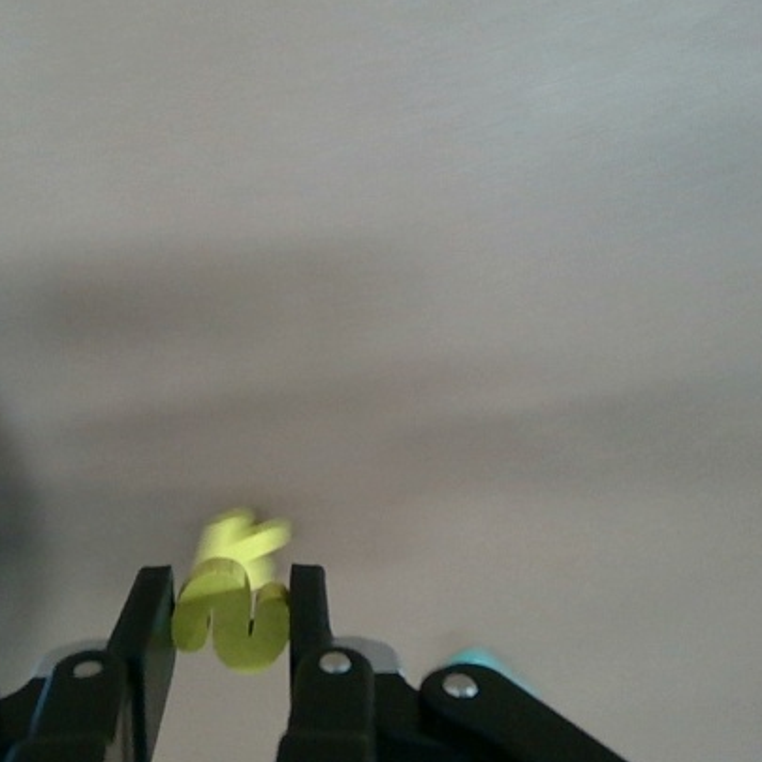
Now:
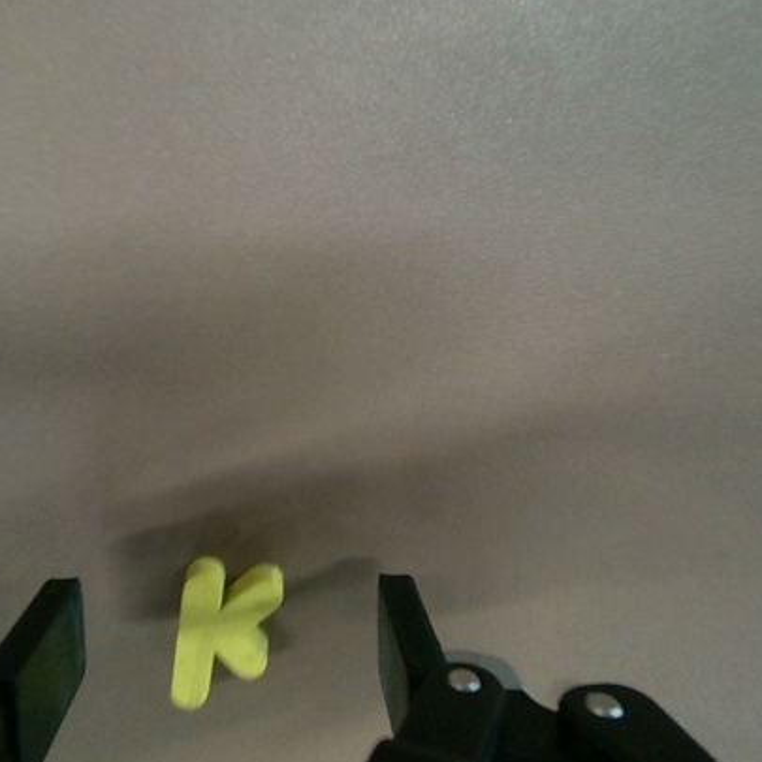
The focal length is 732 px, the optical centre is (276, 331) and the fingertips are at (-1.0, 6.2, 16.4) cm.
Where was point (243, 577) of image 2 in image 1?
[264, 517]
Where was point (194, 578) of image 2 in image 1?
[230, 522]
